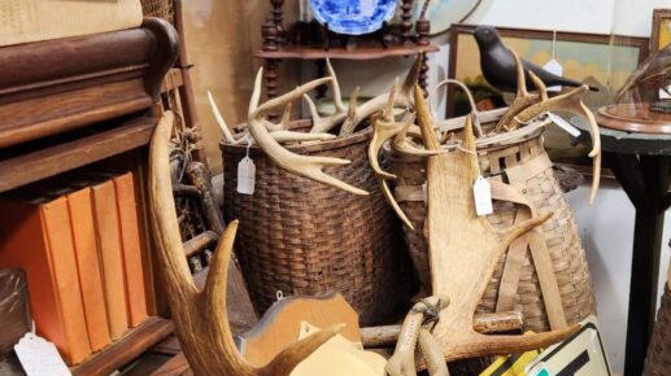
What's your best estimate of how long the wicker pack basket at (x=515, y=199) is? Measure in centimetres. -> 48
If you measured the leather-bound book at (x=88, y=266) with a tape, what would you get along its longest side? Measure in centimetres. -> 20
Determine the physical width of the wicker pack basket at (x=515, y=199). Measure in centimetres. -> 34
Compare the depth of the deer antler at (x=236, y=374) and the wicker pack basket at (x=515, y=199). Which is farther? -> wicker pack basket
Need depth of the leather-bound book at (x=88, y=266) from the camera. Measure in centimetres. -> 132
